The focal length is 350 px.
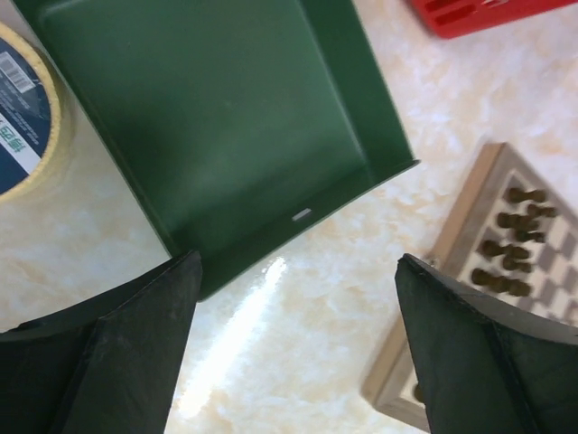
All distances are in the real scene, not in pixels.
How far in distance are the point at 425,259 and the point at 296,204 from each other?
15.0cm

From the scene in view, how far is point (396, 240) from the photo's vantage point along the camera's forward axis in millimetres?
339

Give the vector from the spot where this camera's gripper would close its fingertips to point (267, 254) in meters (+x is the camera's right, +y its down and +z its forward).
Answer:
(-0.017, 0.003, 0.067)

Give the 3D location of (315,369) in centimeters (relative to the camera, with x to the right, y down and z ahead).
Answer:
(2.0, 13.6, 31.6)

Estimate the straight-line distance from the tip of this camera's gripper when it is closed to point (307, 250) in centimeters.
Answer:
15.4

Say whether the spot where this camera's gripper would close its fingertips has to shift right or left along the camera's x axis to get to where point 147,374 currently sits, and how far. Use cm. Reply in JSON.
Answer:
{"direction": "left", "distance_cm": 4.2}

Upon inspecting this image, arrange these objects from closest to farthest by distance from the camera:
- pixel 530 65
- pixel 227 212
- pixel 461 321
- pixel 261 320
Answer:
pixel 461 321, pixel 227 212, pixel 261 320, pixel 530 65

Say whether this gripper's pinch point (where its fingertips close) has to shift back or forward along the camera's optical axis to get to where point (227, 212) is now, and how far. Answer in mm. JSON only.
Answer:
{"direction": "forward", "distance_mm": 121}

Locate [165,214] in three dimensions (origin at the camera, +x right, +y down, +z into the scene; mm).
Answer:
(-92, -2, 253)

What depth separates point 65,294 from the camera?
9.26 inches

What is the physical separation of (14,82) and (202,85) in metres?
0.111

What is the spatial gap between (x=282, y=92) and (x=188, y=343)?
20.8 cm

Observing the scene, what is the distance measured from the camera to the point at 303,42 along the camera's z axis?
11.08 inches

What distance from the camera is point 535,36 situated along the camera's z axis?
38.7cm

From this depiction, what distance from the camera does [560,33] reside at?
403 mm

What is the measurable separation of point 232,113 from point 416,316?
20.3 centimetres

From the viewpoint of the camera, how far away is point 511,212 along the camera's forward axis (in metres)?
0.362

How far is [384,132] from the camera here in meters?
0.275

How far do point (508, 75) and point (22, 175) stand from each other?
1.449ft

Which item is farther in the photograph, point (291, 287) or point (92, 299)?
point (291, 287)

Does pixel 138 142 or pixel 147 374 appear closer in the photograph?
pixel 147 374

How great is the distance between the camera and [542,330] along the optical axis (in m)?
0.071

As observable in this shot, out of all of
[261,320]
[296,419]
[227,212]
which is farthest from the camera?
[296,419]

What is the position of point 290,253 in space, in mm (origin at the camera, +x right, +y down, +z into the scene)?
(-3, 30, 296)

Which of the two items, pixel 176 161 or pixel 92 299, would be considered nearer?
pixel 92 299

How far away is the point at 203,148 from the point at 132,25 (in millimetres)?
92

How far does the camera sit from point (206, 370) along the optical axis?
0.278m
